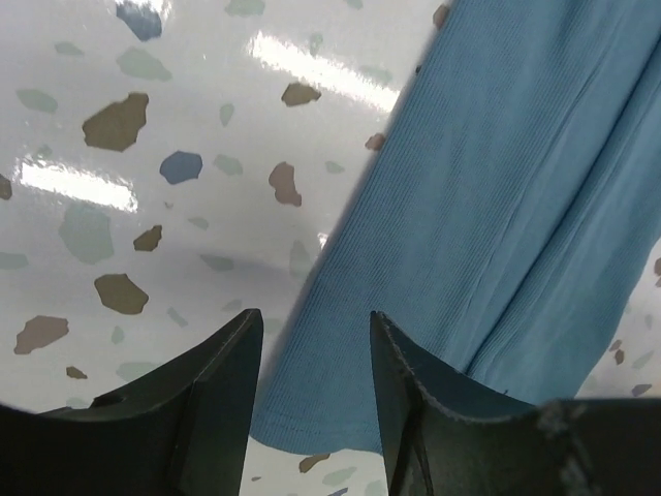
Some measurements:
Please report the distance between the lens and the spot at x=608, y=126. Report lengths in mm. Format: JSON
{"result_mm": 205}
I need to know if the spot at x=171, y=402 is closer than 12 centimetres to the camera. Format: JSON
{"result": true}
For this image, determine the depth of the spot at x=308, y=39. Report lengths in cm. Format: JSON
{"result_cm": 15.1}
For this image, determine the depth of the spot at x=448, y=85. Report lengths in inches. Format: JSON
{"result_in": 6.8}
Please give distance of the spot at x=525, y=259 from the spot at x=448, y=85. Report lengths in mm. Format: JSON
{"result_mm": 105}
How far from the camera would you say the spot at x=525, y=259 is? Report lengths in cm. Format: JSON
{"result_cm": 22.0}
